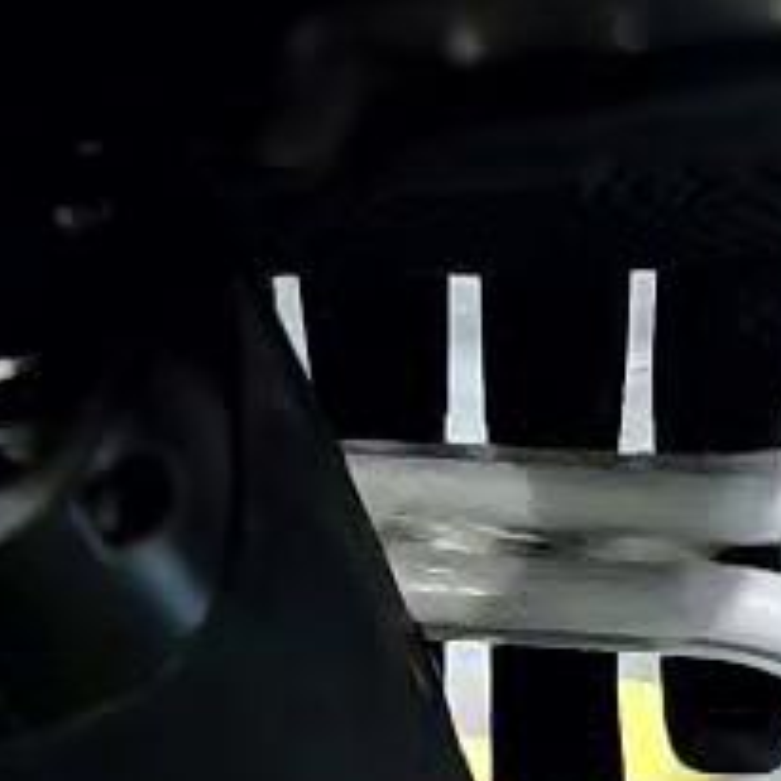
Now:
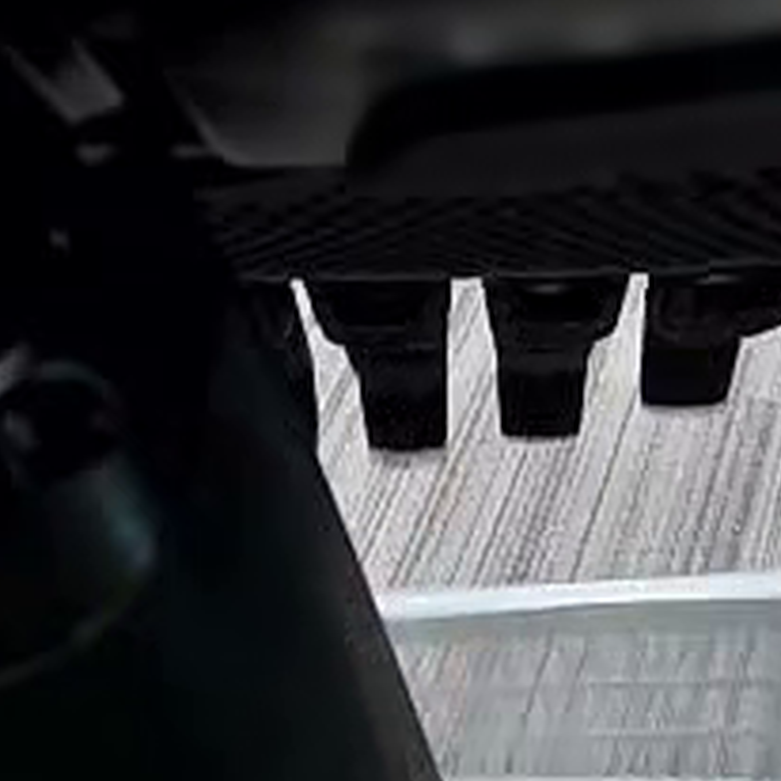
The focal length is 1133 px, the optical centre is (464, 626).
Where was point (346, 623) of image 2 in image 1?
on the gripper
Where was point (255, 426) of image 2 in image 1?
on the gripper
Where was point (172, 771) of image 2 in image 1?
on the gripper
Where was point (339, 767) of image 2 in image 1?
on the gripper
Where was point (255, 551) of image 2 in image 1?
on the gripper
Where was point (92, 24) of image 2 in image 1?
on the gripper
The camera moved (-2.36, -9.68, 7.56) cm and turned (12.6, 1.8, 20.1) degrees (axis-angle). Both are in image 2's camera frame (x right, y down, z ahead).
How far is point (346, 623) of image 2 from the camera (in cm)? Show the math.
Same point in image 1: it moves with the camera, so can't triangulate
Depth ≈ 7.4 cm
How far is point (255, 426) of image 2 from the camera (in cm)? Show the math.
Same point in image 1: it moves with the camera, so can't triangulate
Depth ≈ 6.5 cm
